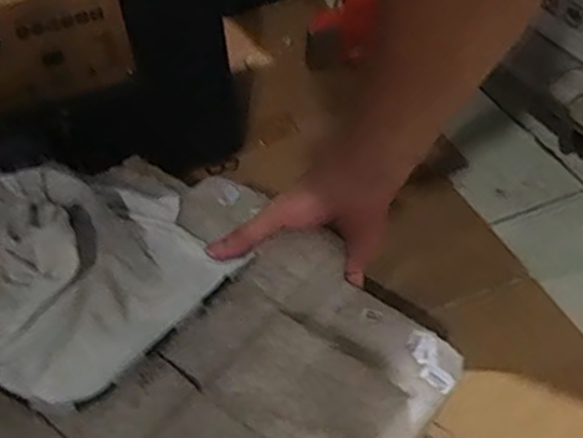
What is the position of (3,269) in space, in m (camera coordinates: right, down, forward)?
(-0.193, 0.034, 0.459)

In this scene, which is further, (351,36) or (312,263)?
(351,36)

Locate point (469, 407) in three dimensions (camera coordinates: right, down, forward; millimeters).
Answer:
(151, 160, 599)

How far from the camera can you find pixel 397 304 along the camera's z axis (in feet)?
2.229

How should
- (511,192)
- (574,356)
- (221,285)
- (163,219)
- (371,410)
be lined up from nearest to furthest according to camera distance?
(371,410) → (221,285) → (163,219) → (574,356) → (511,192)

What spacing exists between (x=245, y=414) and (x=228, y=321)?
8.0 centimetres

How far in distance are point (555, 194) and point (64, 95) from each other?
53.2cm

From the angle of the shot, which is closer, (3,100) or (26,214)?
(26,214)

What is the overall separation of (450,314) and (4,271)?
41.0 cm

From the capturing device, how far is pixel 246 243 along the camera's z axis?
537mm

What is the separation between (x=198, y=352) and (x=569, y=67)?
0.525 m

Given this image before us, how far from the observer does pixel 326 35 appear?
35.04 inches

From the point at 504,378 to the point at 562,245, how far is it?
0.586 feet

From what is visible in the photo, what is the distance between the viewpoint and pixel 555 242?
73.0 cm

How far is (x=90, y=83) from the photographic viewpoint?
698 millimetres

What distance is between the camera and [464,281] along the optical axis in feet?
2.288

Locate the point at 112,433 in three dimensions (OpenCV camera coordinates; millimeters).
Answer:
(-115, 138, 445)

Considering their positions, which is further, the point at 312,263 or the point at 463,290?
the point at 463,290

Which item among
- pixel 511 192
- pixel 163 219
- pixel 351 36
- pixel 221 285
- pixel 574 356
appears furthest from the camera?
pixel 351 36

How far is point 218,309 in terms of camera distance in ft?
1.677

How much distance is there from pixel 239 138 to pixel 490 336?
15.90 inches

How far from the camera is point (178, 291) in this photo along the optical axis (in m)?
0.518

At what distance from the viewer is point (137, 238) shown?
1.725 ft
